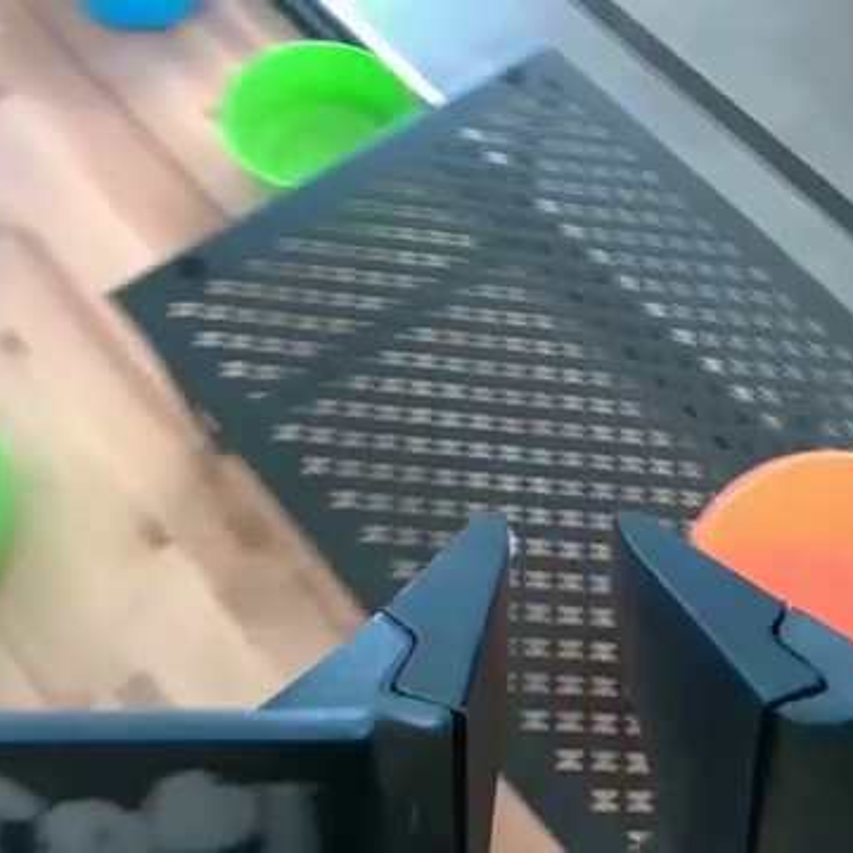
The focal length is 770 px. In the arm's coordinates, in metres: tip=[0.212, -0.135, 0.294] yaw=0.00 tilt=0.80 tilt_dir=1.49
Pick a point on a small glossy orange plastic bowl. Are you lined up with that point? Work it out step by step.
Small glossy orange plastic bowl: at (847, 534)
Spot straight below the gripper: (500, 684)
Offset right in the picture ≈ 0.110 m
Offset up in the picture ≈ 0.043 m
Picture right, in the arm's axes = (cos(yaw), sin(yaw)) = (cos(0.00), sin(0.00)) = (1.000, 0.000)
Picture up, in the arm's axes = (-sin(yaw), cos(yaw)) = (0.000, 1.000)
Move = offset right × picture right + offset up × picture up = 0.110 × (1.000, 0.000) + 0.043 × (0.000, 1.000) = (0.110, 0.043) m
New position = tip + move = (0.212, -0.135) + (0.110, 0.043) = (0.322, -0.092) m
Length of the move = √(0.110² + 0.043²) = 0.118 m
Lined up (within 0.02 m)? 0.118 ≥ 0.02, so no
